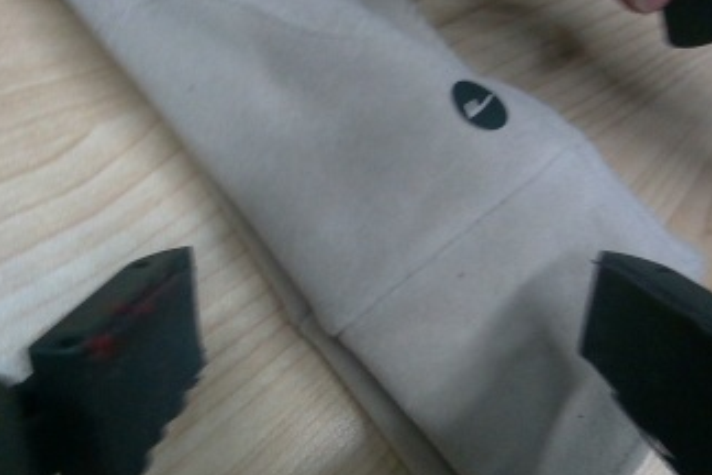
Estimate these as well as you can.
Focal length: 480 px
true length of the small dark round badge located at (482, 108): 1.4 centimeters
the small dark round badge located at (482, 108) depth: 10.4 centimeters
